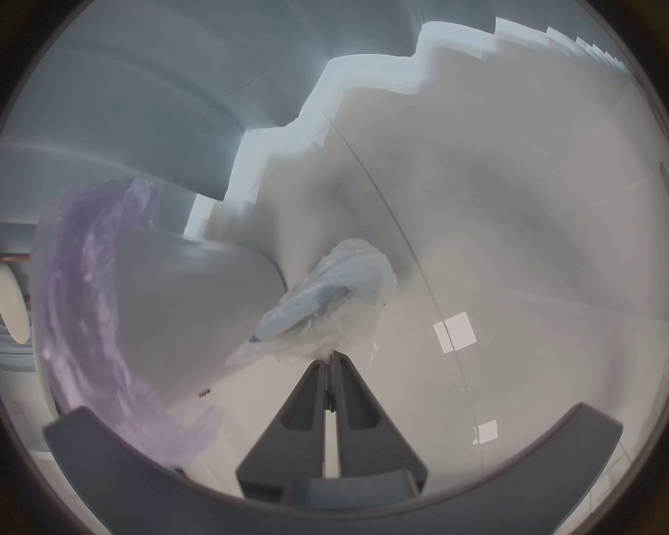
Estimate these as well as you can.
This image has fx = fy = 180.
The distance from the camera to the spot at pixel (168, 274) is 0.106 metres.
The distance from the camera to the spot at pixel (224, 415) is 0.352 metres.
The distance from the camera to the spot at pixel (219, 257) is 0.172 metres.
The distance from the camera to the spot at pixel (453, 358) is 0.164 metres.
The distance from the camera to the spot at pixel (341, 219) is 0.221 metres.
